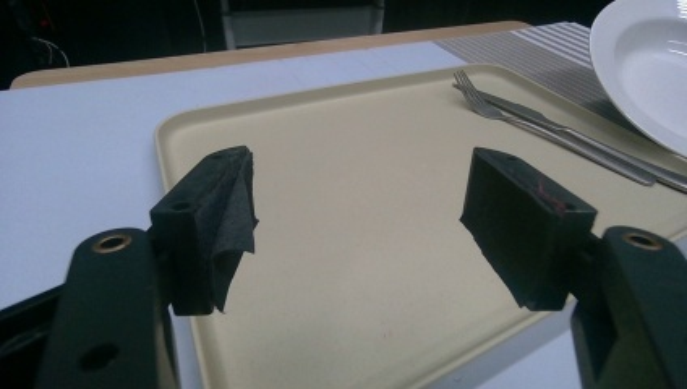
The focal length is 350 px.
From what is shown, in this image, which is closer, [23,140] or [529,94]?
[23,140]

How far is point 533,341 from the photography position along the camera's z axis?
0.577 feet

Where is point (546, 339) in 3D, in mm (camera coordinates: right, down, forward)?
(104, 74, 177)

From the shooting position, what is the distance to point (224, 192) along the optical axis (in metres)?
0.088

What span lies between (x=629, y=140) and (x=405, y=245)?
245mm

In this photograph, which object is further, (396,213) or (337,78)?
(337,78)

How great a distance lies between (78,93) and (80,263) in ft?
1.180

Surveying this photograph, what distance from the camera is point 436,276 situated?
200mm

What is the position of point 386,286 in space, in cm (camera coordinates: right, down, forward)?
(2.5, 5.1, 19.3)

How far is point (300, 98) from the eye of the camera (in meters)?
0.325

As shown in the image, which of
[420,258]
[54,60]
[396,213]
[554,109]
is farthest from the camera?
[54,60]

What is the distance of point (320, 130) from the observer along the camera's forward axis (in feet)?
0.987

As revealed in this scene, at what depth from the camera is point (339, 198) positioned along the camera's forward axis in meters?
0.242

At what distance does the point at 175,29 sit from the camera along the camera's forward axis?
144.1 cm

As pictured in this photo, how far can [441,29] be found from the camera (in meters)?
0.564

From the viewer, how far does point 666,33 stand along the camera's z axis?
0.354 meters

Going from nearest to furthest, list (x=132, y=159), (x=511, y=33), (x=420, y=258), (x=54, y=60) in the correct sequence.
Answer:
(x=420, y=258), (x=132, y=159), (x=511, y=33), (x=54, y=60)

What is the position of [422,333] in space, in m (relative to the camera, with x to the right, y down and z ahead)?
(0.040, 0.070, 0.175)

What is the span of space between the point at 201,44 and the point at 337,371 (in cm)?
164.7

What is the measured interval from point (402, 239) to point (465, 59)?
33.5 cm

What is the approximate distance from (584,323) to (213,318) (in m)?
0.156

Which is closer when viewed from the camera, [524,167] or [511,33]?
[524,167]

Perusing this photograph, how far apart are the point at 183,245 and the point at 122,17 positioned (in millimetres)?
1694
